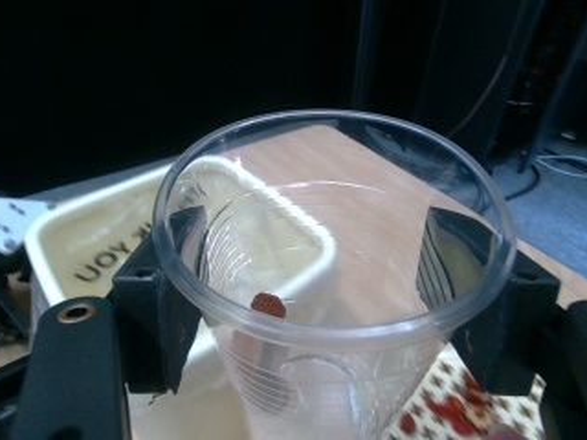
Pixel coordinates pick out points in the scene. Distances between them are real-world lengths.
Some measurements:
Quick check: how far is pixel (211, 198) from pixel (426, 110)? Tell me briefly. Approximately 159.5cm.
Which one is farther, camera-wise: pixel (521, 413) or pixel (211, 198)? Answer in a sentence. Pixel (521, 413) is further.
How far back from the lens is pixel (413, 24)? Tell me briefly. Around 137.4cm.
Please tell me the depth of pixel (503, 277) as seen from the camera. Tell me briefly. Approximately 7.1cm.
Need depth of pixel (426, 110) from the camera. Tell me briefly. Roughly 155.5cm.
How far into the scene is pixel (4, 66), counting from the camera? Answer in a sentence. I'd say 103.8cm.
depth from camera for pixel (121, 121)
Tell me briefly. Around 129.0cm.
